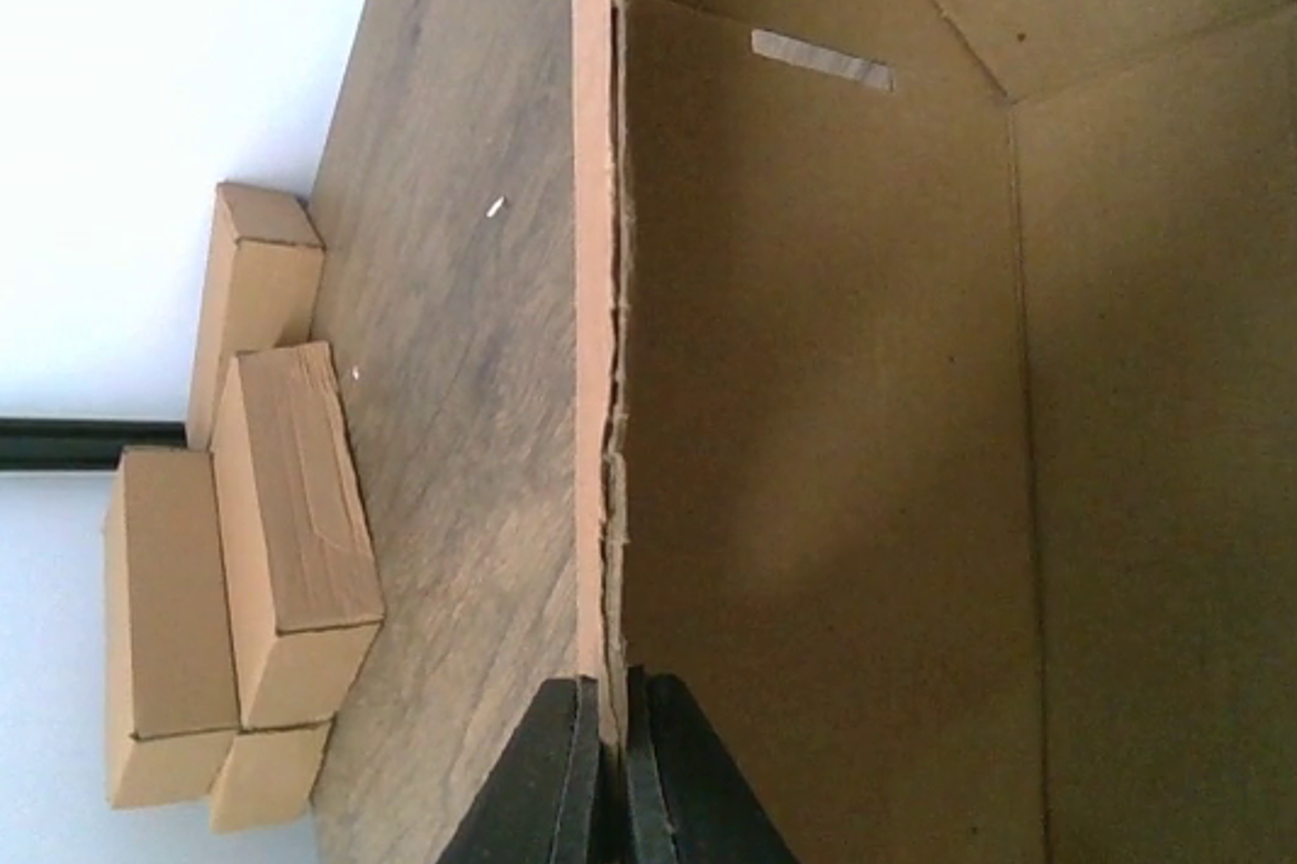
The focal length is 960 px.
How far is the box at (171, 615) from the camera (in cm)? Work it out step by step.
Real size: about 19.9 cm
Endpoints: (171, 451), (171, 801)
Size in pixels = 801 - 451 = 350 px
Distance = focal length * real size / size in pixels = 960 * 19.9 / 350 = 54.6 cm
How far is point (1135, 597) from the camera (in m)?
0.15
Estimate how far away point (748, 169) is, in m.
0.14
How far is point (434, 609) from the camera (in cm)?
40.8
